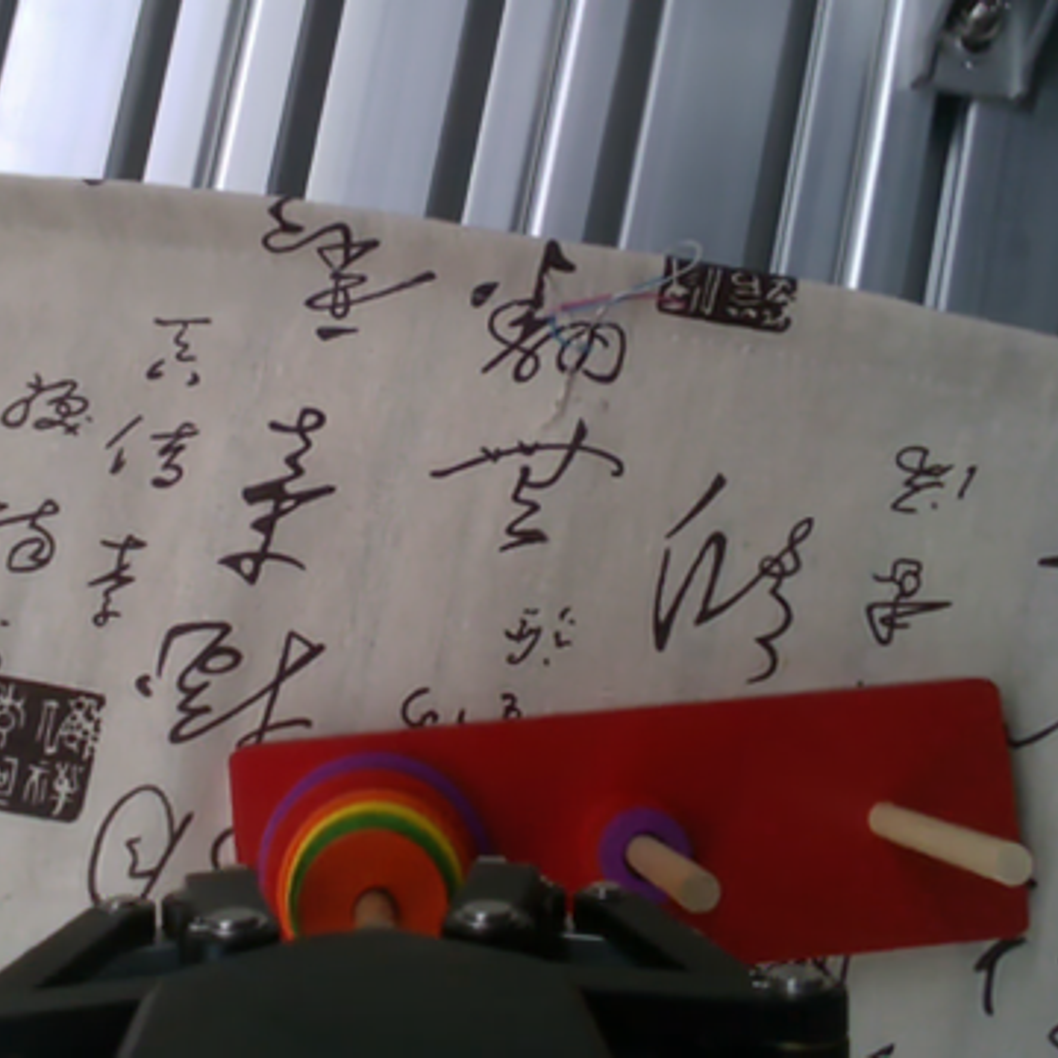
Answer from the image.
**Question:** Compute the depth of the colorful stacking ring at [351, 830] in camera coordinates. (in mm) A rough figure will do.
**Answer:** 269

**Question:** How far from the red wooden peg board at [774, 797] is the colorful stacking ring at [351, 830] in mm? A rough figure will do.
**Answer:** 102

